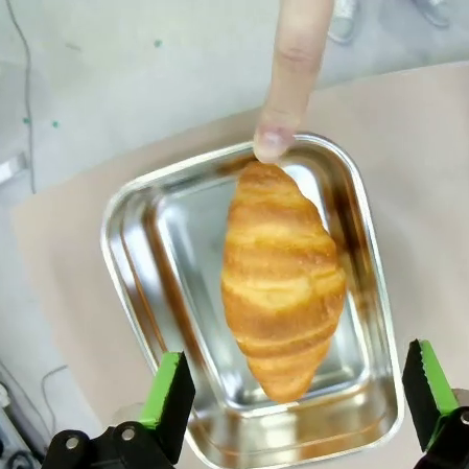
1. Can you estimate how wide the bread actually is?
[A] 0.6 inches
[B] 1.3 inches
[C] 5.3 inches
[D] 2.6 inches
D
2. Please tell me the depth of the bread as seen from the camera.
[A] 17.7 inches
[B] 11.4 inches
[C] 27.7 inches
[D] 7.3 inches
D
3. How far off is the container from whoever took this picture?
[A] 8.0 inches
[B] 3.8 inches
A
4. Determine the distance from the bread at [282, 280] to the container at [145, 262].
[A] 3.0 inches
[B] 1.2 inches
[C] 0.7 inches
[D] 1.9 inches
A
